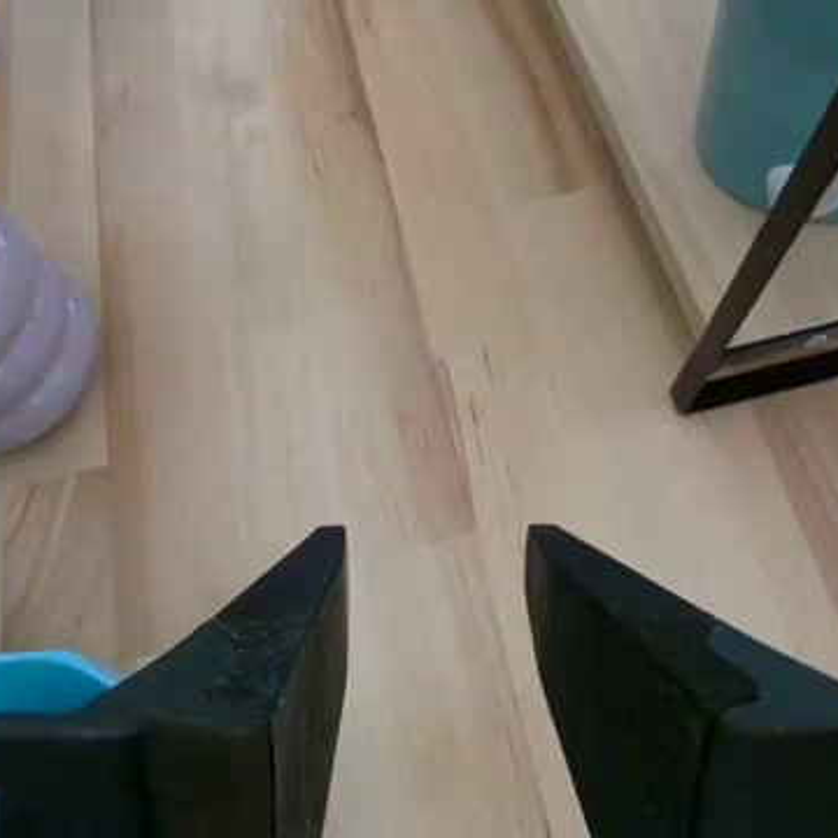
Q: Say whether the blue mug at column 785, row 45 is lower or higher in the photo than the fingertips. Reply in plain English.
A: In the photo, the blue mug at column 785, row 45 appears higher than the fingertips.
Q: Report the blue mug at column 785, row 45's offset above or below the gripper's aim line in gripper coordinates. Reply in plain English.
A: You'd move 82 millimetres up.
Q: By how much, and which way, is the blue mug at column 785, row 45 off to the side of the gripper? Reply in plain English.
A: 106 millimetres to the right, roughly.
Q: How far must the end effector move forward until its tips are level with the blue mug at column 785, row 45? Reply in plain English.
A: That'd be 142 millimetres.
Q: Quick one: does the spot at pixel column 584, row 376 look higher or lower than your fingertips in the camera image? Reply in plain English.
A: The spot at pixel column 584, row 376 is higher in the camera image.
